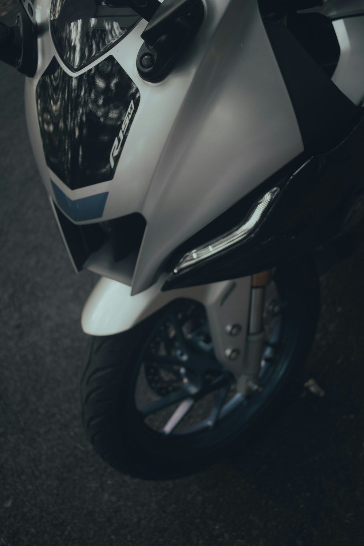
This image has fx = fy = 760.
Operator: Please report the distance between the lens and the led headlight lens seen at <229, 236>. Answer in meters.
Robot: Approx. 1.22 m.
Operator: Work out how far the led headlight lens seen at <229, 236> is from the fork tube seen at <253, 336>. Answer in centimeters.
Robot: Approx. 35 cm.
